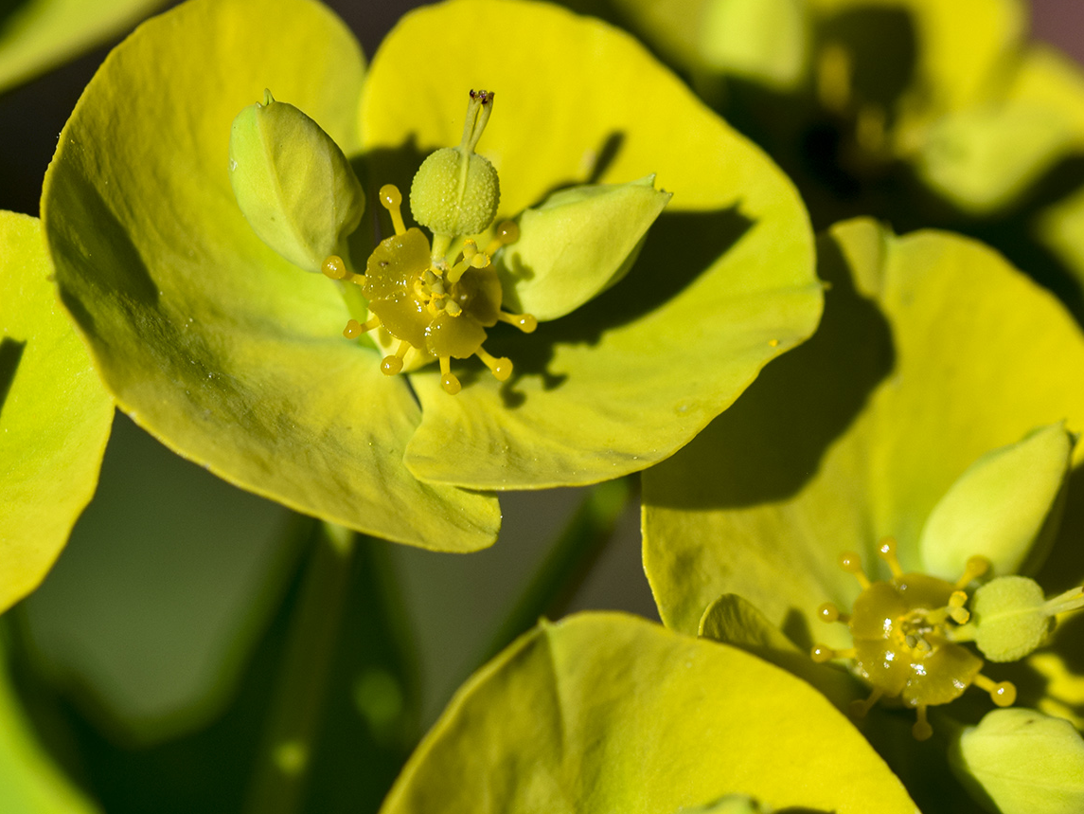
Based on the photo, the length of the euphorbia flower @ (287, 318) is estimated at 2.3 cm.
